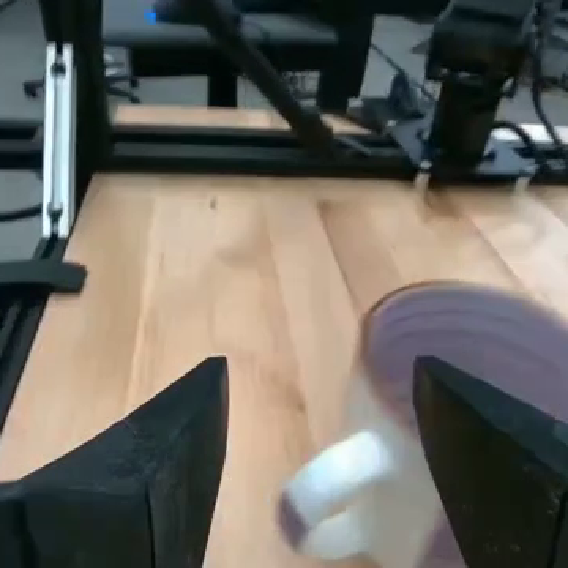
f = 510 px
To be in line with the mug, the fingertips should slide 5.4 centimeters to the right.
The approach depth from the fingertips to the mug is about 8.0 centimeters.
